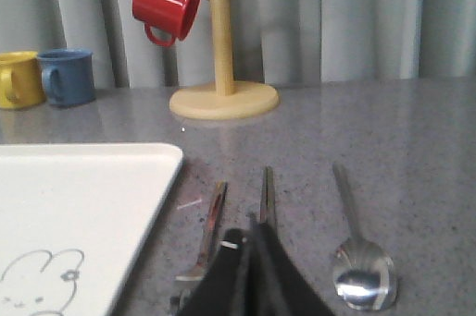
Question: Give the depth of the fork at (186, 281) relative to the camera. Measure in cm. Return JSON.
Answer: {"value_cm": 26.7}

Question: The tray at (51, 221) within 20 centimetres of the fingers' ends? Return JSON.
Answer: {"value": false}

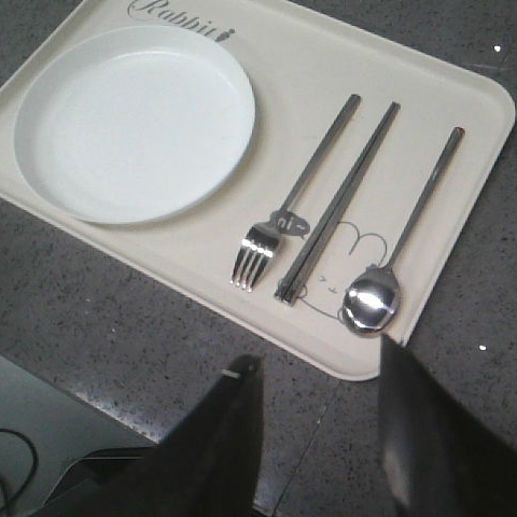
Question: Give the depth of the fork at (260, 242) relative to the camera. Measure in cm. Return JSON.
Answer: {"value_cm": 37.0}

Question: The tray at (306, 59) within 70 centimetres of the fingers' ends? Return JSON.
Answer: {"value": true}

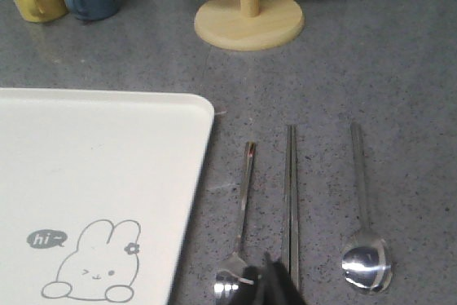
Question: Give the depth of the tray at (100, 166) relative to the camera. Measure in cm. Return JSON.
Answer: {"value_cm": 37.3}

